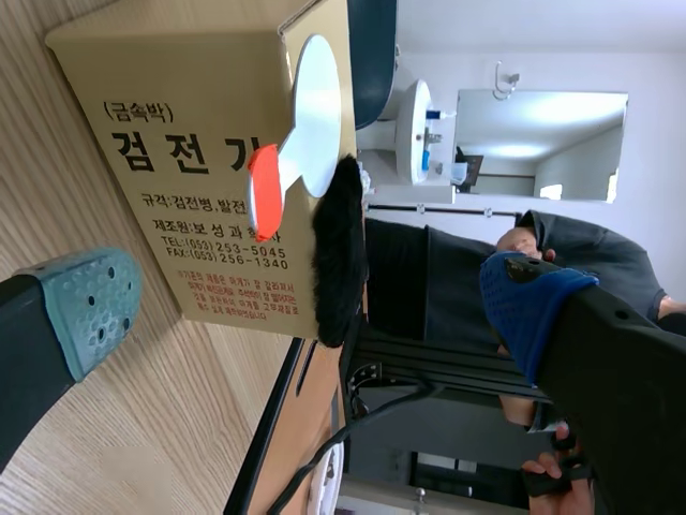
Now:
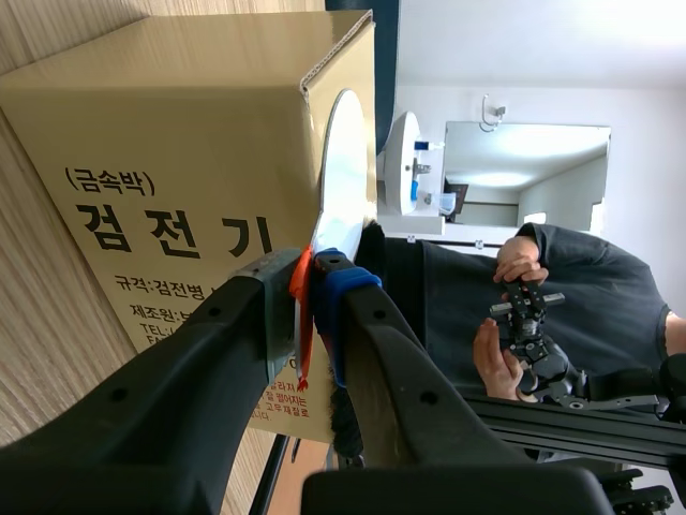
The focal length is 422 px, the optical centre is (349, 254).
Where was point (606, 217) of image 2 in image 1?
[617, 190]
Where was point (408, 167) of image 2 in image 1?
[419, 137]
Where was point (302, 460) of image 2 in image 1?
[307, 398]
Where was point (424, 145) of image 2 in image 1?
[436, 114]
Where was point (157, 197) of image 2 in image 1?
[174, 124]
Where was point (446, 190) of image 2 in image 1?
[458, 160]
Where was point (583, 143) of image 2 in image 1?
[599, 111]
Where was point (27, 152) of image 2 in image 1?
[73, 89]
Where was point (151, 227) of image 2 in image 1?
[170, 149]
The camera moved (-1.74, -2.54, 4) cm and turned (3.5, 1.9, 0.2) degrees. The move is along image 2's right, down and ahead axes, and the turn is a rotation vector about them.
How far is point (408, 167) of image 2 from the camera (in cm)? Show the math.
Same point in image 1: (419, 137)
Lens distortion: small
Corrected for the turn = (419, 137) rotated by (-3.5, -1.9, -0.2) degrees = (403, 165)
Disparity in x = 403 - 408 = -5 px, too small to triangulate
Estimated depth ≈ 246.1 cm
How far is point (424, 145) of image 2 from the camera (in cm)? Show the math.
Same point in image 1: (436, 114)
Lens distortion: small
Corrected for the turn = (436, 114) rotated by (-3.5, -1.9, -0.2) degrees = (420, 143)
Disparity in x = 420 - 424 = -4 px, too small to triangulate
Estimated depth ≈ 255.2 cm
